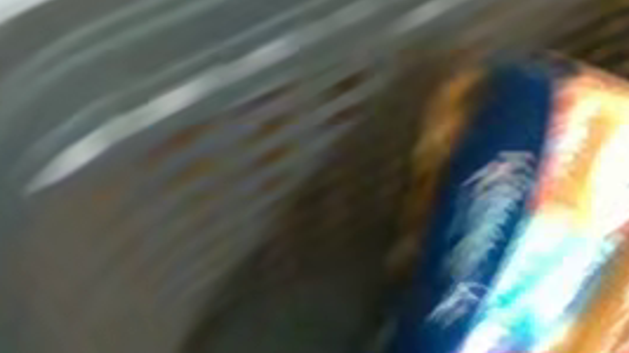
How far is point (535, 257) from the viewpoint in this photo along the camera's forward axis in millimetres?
290

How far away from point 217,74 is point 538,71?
12.5cm

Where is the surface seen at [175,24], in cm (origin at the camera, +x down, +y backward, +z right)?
(-4.5, -22.4, -4.1)

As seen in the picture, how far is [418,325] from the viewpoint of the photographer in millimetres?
308

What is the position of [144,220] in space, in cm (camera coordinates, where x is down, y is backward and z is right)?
(1.7, -29.7, -6.6)

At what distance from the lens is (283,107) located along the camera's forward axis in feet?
0.957

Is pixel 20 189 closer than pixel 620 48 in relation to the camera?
Yes

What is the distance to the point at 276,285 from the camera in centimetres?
43.3

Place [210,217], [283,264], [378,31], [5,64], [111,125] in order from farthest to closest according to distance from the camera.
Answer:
[283,264] → [210,217] → [378,31] → [111,125] → [5,64]

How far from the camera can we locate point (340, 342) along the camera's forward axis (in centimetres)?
42.7

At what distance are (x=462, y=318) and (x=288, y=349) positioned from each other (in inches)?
5.89

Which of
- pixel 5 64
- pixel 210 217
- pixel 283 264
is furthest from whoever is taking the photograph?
pixel 283 264

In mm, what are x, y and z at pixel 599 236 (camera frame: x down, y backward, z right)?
(23, -293, 108)

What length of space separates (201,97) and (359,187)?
154mm

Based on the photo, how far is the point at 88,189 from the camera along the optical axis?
25.0cm

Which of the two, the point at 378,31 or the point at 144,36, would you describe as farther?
the point at 378,31

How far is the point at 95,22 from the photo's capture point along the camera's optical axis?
21.5 cm

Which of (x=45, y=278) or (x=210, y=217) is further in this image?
(x=210, y=217)

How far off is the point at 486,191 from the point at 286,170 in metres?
0.090

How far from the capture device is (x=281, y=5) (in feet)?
0.797

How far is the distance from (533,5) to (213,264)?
192 millimetres

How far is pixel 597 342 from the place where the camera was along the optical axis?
0.298 metres

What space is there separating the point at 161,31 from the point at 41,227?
0.068 m
